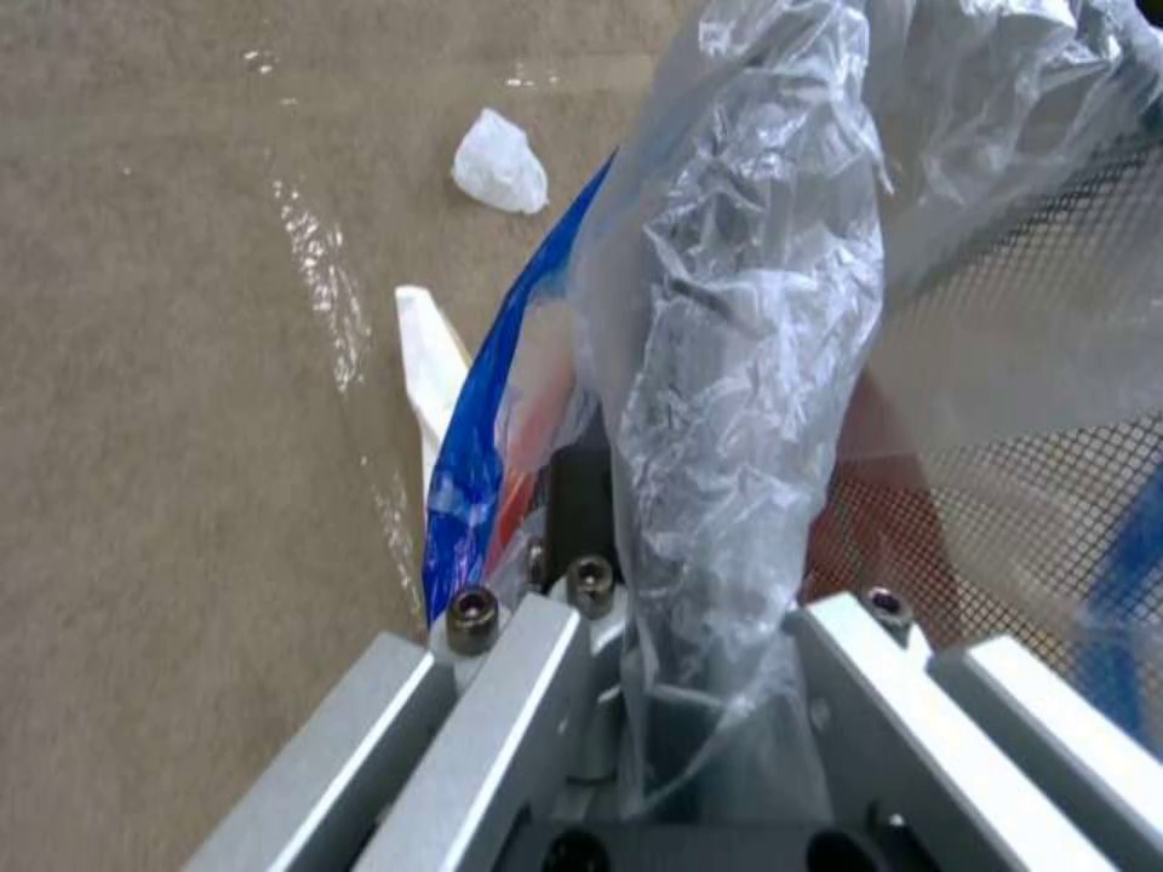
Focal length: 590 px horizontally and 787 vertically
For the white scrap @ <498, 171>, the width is 9.6 centimeters.
